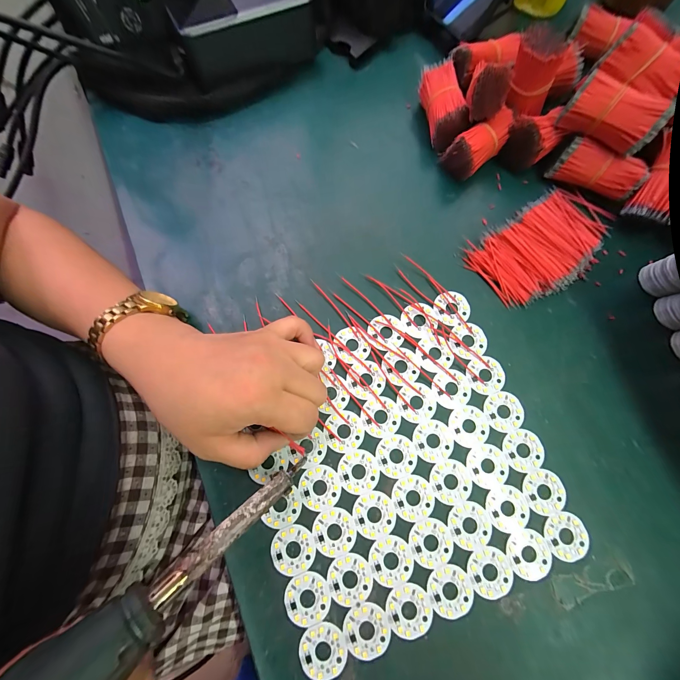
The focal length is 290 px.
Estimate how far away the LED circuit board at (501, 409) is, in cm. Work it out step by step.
Opposite edges: (495, 392), (512, 430)
Actual size: about 3.2 cm
Size in the image = sqrt((512 - 495)^2 + (430 - 392)^2) = 42 px
Depth = focal length * actual size / size in the image = 290 * 3.2 / 42 = 22.1 cm
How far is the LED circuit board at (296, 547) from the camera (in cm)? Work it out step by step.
Opposite edges: (293, 524), (293, 576)
Actual size: about 3.7 cm
Size in the image = 576 - 524 = 52 px
Depth = focal length * actual size / size in the image = 290 * 3.7 / 52 = 20.6 cm
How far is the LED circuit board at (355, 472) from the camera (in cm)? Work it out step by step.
Opposite edges: (358, 449), (358, 495)
Actual size: about 3.4 cm
Size in the image = 495 - 449 = 46 px
Depth = focal length * actual size / size in the image = 290 * 3.4 / 46 = 21.4 cm
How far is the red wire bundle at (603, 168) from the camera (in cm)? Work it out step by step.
Opposite edges: (560, 156), (640, 186)
Actual size: about 7.9 cm
Size in the image = sqrt((640 - 560)^2 + (186 - 156)^2) = 85 px
Depth = focal length * actual size / size in the image = 290 * 7.9 / 85 = 27.0 cm
